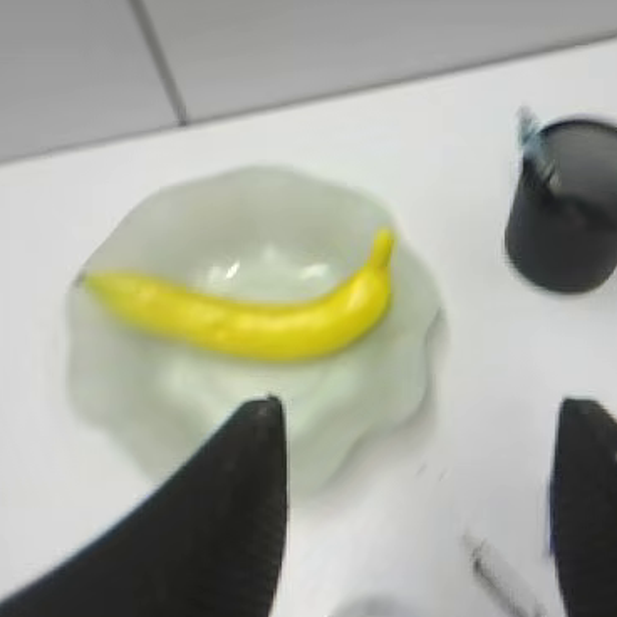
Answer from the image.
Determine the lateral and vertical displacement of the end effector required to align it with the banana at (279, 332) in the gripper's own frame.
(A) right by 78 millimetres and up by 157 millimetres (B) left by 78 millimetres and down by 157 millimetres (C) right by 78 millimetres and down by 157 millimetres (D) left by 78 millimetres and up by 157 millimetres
(B) left by 78 millimetres and down by 157 millimetres
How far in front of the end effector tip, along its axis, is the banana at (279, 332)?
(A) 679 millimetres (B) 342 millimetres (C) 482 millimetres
(B) 342 millimetres
